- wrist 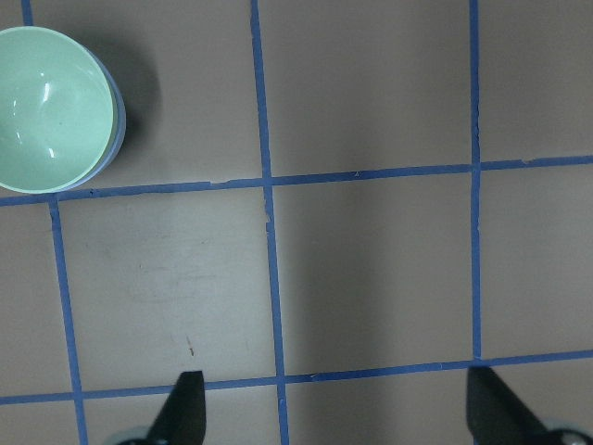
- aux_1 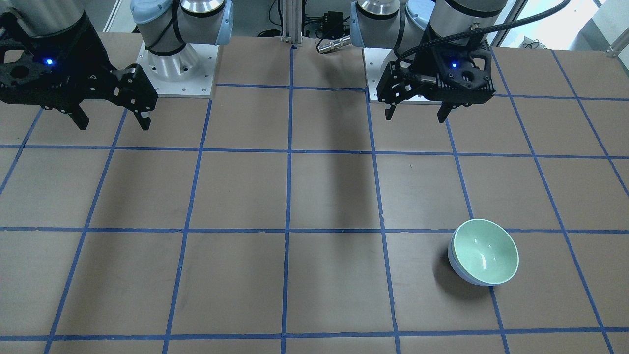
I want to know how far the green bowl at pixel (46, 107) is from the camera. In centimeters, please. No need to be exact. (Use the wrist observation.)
The depth is 46 centimetres.
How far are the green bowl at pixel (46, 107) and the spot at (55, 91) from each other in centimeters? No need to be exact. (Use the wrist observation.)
The distance is about 2 centimetres.
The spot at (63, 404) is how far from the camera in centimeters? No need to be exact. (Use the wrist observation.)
52 centimetres or so.
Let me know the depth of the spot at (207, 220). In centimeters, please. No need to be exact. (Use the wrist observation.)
It's roughly 49 centimetres from the lens.
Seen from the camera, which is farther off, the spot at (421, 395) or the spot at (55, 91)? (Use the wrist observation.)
The spot at (421, 395) is deeper.
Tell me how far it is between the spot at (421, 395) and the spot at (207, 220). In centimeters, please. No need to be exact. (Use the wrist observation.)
Estimated: 34 centimetres.
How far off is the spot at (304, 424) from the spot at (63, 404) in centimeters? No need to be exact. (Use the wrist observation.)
29 centimetres
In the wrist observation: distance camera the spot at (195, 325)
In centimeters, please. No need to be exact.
Maybe 52 centimetres.
